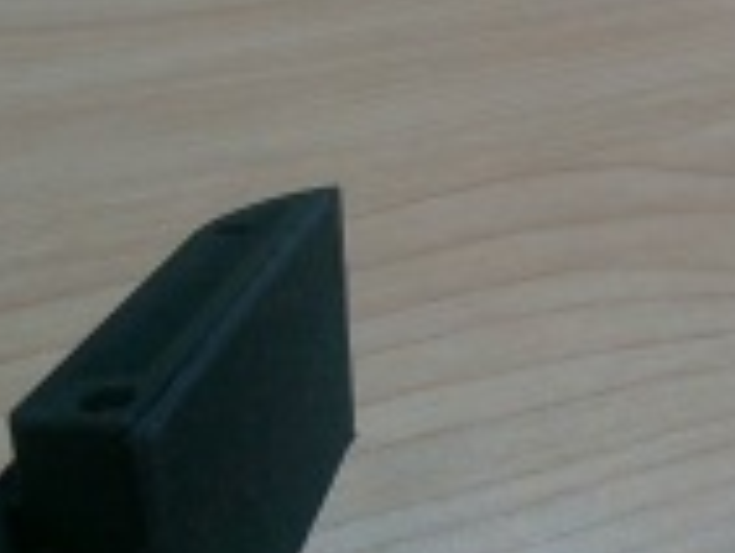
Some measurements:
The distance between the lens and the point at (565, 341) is seventeen centimetres.
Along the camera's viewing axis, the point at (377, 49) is twenty-three centimetres out.
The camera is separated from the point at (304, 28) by twenty-four centimetres.
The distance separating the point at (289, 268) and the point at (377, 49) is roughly fifteen centimetres.
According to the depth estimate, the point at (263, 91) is twenty-three centimetres from the camera.
